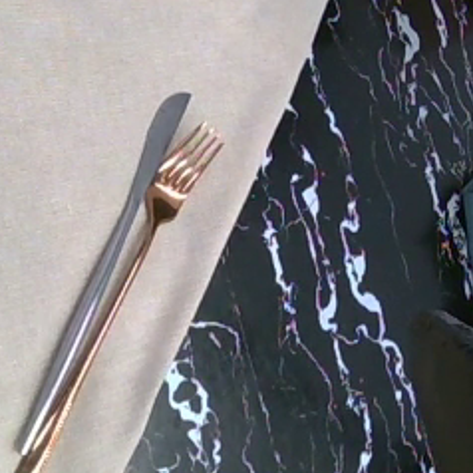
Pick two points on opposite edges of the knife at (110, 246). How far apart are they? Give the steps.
True size ≈ 20.7 cm
Opposite edges: (22, 451), (177, 94)
Apparent size = √((177 - 22)² + (451 - 94)²) = 389 px
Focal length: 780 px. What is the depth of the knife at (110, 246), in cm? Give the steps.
Depth = focal length · true size / apparent size = 780 · 20.7 / 389 = 41.5 cm
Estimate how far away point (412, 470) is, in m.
0.547
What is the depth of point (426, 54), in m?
0.623
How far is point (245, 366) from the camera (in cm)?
45.3
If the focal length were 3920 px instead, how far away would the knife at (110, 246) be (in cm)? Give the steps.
Depth = focal length · true size / apparent size = 3920 · 20.7 / 389 = 208.6 cm
